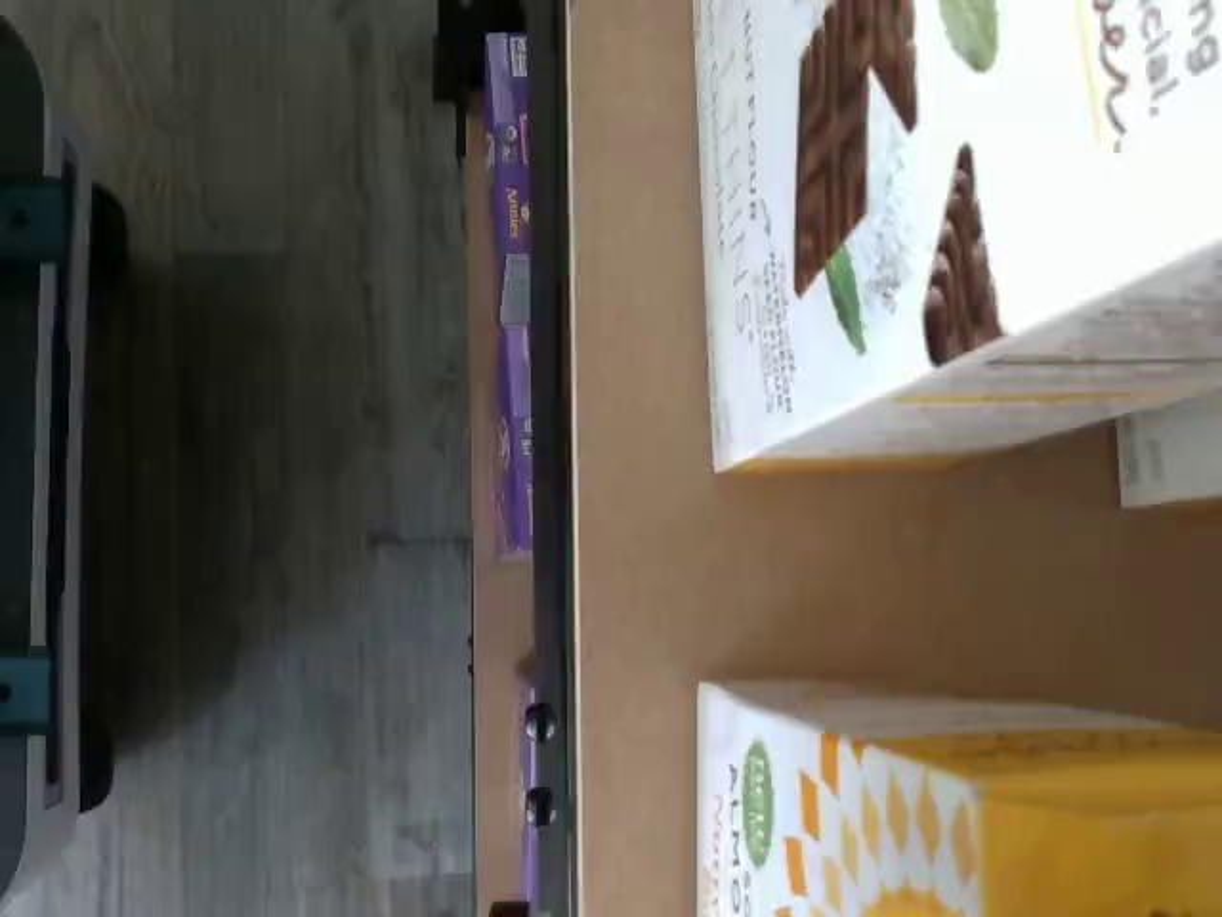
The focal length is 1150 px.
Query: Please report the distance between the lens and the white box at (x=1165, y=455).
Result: I'd say 24.4cm.
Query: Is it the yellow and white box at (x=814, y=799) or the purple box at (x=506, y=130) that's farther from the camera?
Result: The farther one is the purple box.
